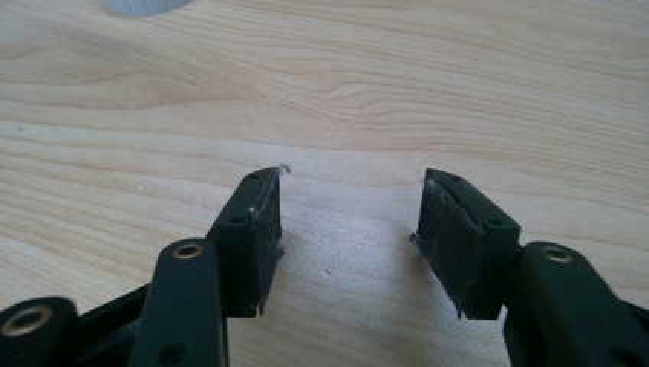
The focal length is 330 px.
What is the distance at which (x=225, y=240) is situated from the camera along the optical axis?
7.0 cm

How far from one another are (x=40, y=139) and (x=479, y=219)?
0.165 meters

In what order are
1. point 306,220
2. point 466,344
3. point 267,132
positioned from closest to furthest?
point 466,344, point 306,220, point 267,132

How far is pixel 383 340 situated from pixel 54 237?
114mm

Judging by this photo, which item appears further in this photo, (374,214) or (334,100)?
(334,100)

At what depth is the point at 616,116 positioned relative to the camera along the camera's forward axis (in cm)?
14.4

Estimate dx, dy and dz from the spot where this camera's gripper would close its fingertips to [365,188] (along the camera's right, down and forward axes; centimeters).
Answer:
(0.6, -0.4, 1.2)

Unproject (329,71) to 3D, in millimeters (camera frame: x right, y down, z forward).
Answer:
(3, -53, 158)

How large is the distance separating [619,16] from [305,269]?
0.728 ft

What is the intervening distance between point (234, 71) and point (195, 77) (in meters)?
0.019

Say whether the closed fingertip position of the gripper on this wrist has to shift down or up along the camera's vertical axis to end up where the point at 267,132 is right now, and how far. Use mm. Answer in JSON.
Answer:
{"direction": "up", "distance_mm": 28}

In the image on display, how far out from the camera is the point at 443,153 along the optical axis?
133 mm

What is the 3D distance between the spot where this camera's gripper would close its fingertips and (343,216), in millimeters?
8

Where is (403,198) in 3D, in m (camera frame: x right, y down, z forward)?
(0.029, 0.005, 0.122)

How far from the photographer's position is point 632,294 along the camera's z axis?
104 millimetres

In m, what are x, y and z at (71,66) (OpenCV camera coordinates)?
(-0.122, -0.056, 0.159)

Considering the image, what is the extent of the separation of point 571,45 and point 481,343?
16.1 centimetres

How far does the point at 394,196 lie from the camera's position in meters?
0.122

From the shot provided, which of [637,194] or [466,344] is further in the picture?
[637,194]

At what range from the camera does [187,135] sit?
137 mm

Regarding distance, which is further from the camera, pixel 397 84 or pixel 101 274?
pixel 397 84

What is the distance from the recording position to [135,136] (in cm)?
13.6

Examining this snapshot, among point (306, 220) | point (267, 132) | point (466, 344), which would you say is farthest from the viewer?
point (267, 132)

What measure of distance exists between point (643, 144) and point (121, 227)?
0.205m

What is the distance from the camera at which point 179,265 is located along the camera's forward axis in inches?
2.46

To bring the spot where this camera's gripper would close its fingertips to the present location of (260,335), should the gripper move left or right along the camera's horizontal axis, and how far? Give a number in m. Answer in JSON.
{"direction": "left", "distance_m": 0.027}

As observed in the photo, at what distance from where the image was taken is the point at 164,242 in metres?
0.112
